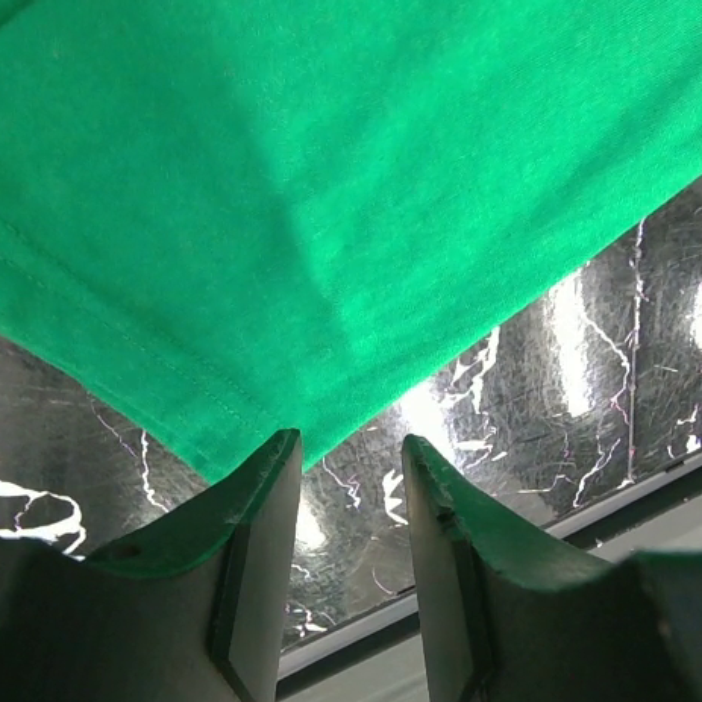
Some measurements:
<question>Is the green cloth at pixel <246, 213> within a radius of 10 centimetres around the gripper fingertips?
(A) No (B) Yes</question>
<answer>B</answer>
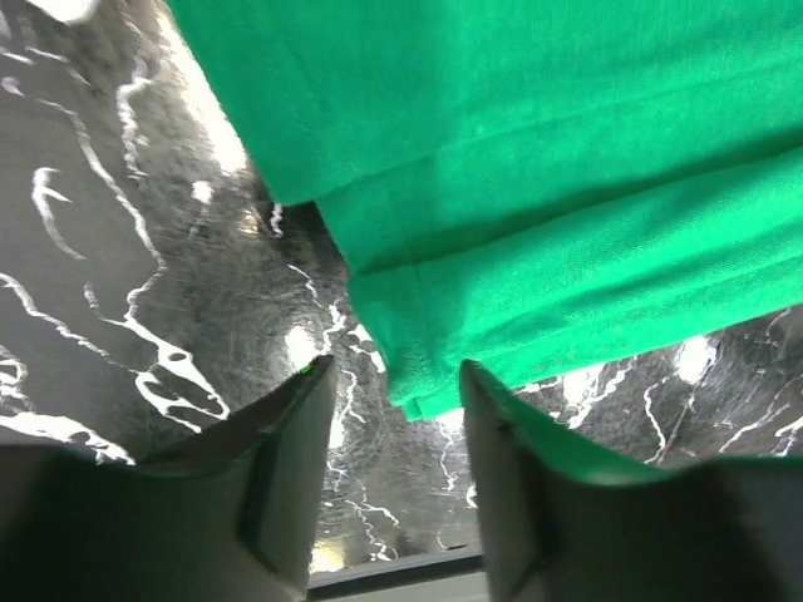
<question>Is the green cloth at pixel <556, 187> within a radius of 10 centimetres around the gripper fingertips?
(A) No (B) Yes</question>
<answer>B</answer>
